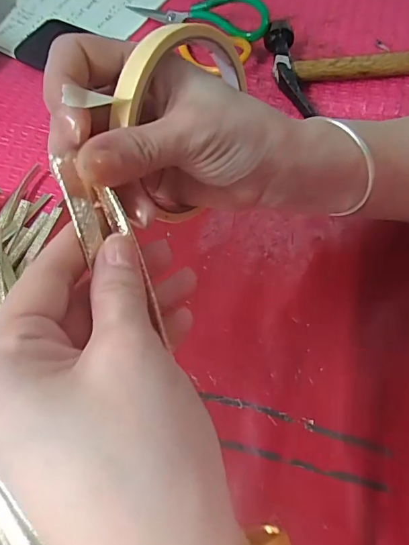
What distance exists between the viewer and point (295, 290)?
33.3 cm

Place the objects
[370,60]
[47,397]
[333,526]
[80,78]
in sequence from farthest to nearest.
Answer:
[370,60] → [333,526] → [80,78] → [47,397]

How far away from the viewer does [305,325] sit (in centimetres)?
32.1

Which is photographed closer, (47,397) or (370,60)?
(47,397)

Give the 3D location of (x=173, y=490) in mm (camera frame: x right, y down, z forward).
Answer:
(-6, 45, 91)

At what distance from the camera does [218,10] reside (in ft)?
1.62

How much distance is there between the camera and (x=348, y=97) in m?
0.45

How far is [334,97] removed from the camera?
449 mm

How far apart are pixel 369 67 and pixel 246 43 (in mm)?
134

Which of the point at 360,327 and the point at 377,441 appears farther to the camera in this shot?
the point at 360,327

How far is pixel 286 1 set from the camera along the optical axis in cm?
55.7

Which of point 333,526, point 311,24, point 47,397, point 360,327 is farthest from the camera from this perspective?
point 311,24

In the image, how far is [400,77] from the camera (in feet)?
1.49

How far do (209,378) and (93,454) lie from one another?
0.717ft

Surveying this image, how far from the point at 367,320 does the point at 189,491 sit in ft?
0.85

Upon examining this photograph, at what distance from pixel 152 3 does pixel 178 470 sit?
1.929 ft

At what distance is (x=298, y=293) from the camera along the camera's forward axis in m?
0.33

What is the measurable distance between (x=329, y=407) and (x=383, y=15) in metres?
0.54

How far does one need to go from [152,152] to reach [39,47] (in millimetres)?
442

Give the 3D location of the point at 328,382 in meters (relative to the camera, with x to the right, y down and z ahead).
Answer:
(0.085, 0.075, 0.302)

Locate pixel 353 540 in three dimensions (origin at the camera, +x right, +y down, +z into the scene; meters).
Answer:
(0.087, 0.157, 0.263)

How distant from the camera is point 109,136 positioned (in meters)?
0.15

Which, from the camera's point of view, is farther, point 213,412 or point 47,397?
point 213,412
